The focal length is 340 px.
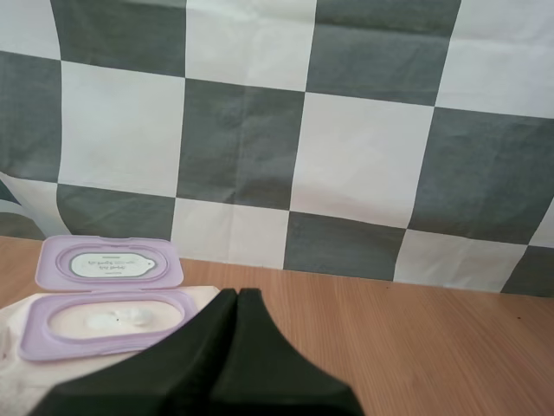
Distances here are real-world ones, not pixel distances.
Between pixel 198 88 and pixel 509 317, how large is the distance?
1.608ft

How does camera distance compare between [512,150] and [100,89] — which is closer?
[512,150]

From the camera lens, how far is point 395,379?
1.008ft

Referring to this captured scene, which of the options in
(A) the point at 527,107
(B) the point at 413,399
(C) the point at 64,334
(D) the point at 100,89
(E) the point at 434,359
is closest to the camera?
(C) the point at 64,334

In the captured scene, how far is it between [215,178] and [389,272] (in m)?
0.270

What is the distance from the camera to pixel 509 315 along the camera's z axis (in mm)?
426

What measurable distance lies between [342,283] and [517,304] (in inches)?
9.53

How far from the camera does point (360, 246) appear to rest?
1.498 ft

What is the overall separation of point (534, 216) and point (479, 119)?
14.4 centimetres

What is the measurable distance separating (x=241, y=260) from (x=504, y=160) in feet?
1.151

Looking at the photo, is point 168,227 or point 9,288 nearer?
point 9,288

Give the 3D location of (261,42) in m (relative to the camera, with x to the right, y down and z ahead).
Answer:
(-0.021, -0.204, 0.405)

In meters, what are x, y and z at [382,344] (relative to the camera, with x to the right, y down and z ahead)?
(0.107, 0.139, 0.348)

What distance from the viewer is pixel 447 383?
31.1 cm

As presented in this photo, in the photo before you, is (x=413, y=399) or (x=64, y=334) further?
(x=413, y=399)

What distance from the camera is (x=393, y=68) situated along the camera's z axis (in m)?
0.393

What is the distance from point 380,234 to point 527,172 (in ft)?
0.614

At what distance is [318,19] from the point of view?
389mm

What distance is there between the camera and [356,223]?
44.7 centimetres

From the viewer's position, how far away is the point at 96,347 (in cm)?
20.1

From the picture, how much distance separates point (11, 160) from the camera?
436 mm

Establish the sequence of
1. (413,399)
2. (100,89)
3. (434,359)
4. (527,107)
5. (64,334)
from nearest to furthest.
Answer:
(64,334)
(413,399)
(434,359)
(527,107)
(100,89)

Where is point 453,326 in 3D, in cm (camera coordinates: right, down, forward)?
(20.4, 13.5, 39.1)
